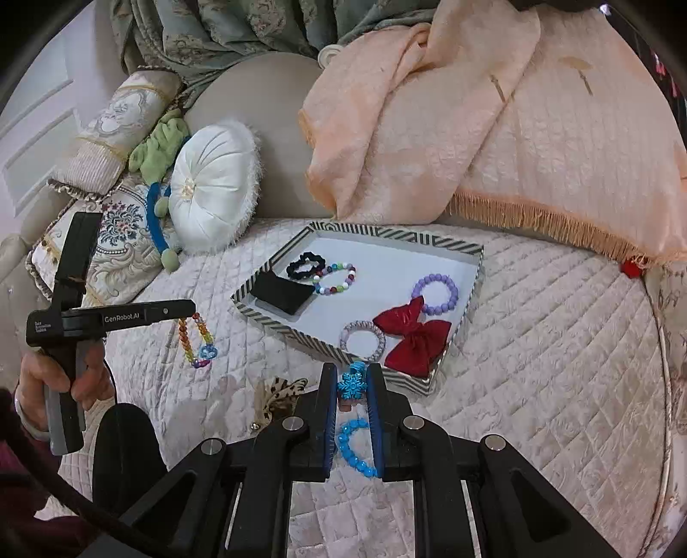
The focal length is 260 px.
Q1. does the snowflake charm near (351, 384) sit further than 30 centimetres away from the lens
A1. no

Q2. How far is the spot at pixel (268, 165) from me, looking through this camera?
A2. 61 centimetres.

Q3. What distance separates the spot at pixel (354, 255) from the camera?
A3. Depth: 45 centimetres.

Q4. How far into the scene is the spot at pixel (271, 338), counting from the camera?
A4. I'd estimate 36 centimetres.

